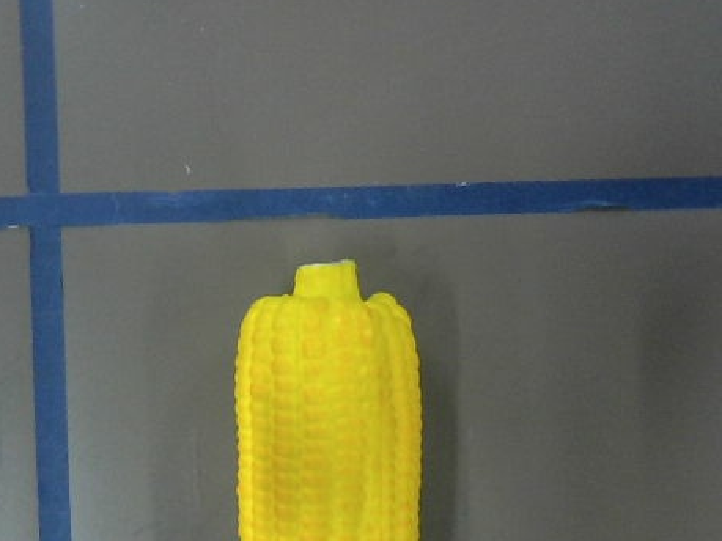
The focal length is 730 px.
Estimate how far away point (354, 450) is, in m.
0.18
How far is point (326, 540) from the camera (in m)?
0.19
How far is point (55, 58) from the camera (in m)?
0.22
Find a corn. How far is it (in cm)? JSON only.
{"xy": [327, 368], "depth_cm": 18.4}
